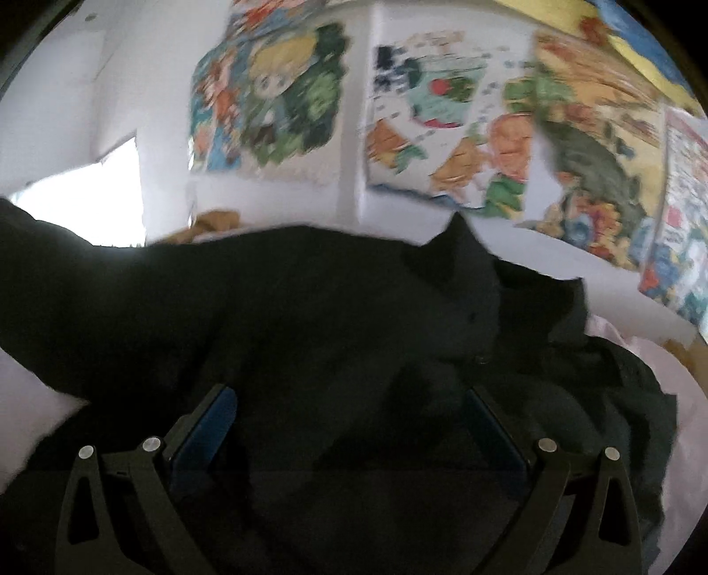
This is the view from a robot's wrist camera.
How far back from the lens is the spot at [127, 231] (millimetres)?
925 mm
the depth at the spot at [413, 332] (millimetres)?
223 mm
Is the spot at [249, 455] farther from the camera than the spot at [134, 215], or is it the other way around?
the spot at [134, 215]
What distance separates the spot at [263, 197] from the camera (millimetres)?
544 mm
How far back from the lens is the spot at [182, 327] (millimetres)?
179 mm
How far away from the viewer does the spot at [258, 435] sit (millimetres)?
145 mm
Estimate the distance that separates the spot at [127, 231] and the spot at [258, 435]. I need it in millimetres.
1341 mm
